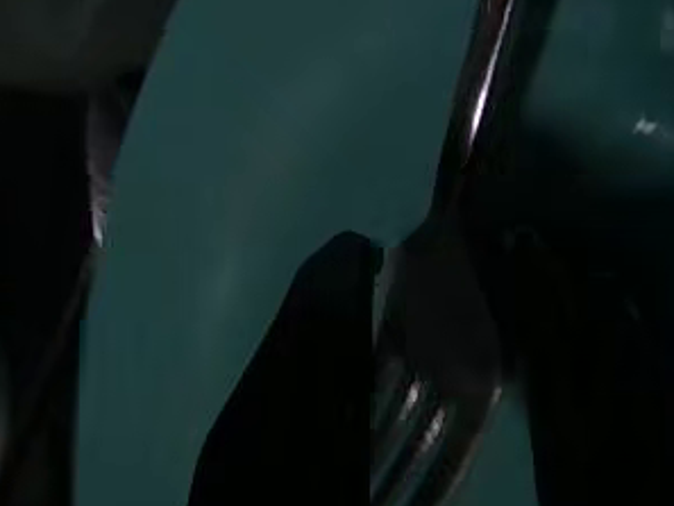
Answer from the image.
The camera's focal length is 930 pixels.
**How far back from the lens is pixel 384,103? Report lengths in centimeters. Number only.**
14.8

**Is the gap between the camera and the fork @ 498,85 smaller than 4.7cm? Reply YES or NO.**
NO.

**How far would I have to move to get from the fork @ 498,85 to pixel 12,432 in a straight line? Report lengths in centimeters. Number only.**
22.4

